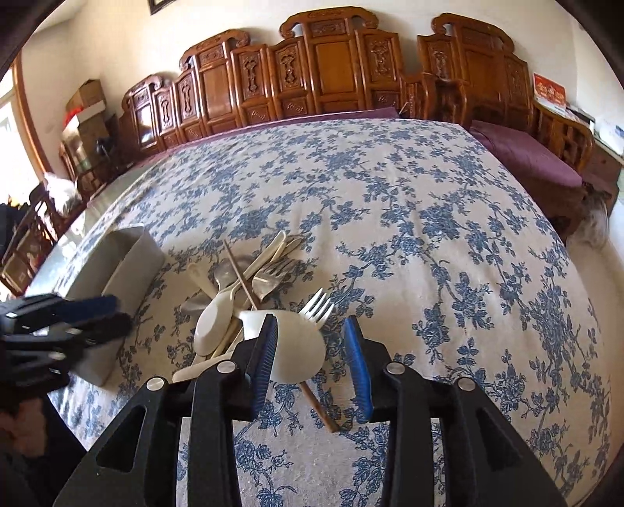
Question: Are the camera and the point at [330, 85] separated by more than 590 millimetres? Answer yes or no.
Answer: yes

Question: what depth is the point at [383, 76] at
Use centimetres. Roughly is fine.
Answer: 90 centimetres

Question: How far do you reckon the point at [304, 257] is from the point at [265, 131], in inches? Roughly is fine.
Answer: 21 inches

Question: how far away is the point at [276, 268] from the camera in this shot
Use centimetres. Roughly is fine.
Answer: 23 centimetres

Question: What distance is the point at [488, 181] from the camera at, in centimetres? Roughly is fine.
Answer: 29 centimetres

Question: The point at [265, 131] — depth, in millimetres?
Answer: 610 millimetres

